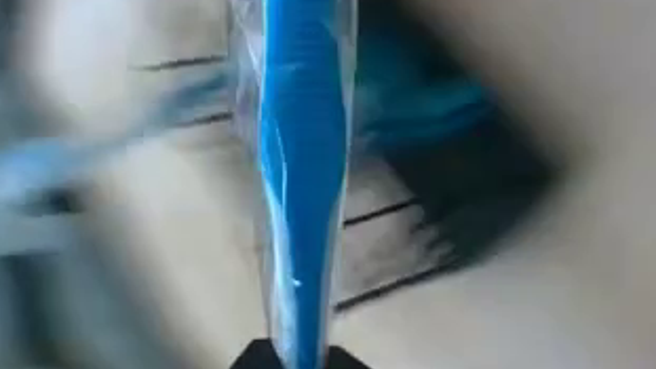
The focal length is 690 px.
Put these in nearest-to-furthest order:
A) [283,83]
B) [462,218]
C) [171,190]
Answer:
[283,83] → [462,218] → [171,190]

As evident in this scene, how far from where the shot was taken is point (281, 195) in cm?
8.7

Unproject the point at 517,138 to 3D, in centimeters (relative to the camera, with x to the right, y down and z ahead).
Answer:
(8.9, -2.1, 34.3)

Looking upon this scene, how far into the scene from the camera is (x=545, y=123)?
345mm

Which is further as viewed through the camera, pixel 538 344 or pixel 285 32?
pixel 538 344

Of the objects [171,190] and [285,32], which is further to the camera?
[171,190]

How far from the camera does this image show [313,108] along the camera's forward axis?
0.290 feet

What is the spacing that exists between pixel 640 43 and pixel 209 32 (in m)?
0.229

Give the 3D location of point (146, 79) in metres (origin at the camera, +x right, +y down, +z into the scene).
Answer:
(-0.126, -0.073, 0.471)

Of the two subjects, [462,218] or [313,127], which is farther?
[462,218]

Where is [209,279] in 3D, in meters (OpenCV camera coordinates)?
(-0.082, 0.065, 0.461)

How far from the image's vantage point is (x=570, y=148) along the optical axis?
34.1 centimetres

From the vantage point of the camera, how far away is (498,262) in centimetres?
36.8

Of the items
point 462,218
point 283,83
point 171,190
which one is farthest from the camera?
point 171,190

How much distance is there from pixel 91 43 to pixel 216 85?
5.91 inches

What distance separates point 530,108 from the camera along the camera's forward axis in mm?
347

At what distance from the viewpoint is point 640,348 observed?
329 mm

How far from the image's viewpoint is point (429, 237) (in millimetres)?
335

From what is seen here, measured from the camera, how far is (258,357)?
0.317 feet

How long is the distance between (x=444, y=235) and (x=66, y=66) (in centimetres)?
36.3

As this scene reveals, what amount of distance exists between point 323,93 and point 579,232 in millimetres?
282

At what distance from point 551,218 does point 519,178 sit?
0.093 ft

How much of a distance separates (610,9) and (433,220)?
12.0 cm
